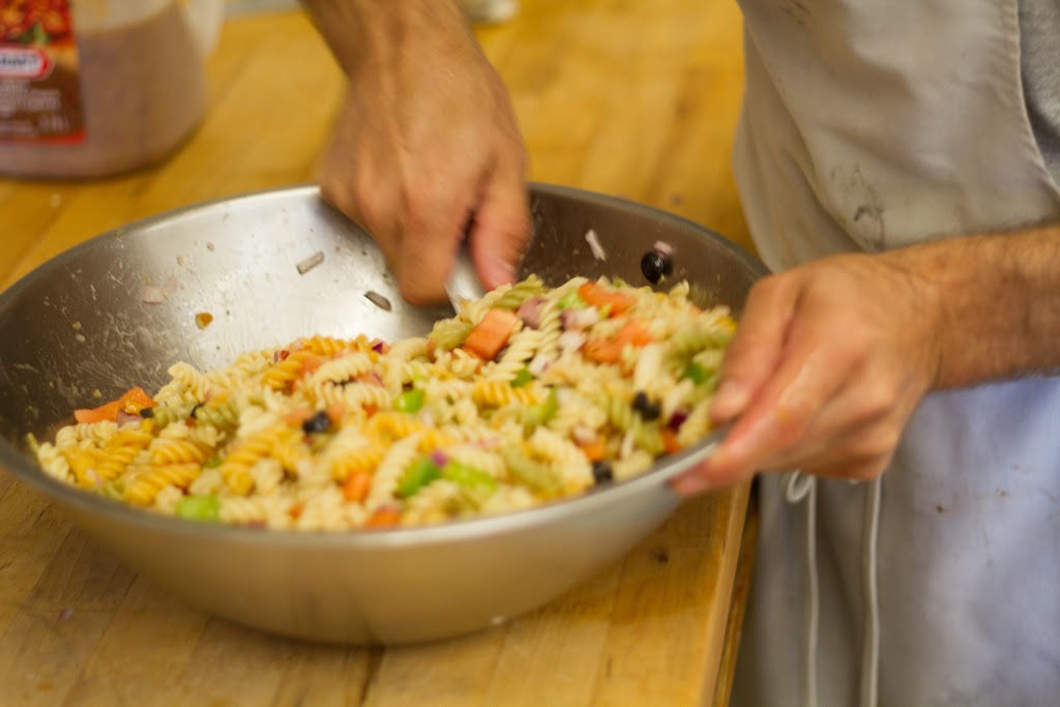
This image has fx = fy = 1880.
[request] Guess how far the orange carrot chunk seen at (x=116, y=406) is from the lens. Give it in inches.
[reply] 35.6 in
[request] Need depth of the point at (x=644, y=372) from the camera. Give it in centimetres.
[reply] 82.1 cm
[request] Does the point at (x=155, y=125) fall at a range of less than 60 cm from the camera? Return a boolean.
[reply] False
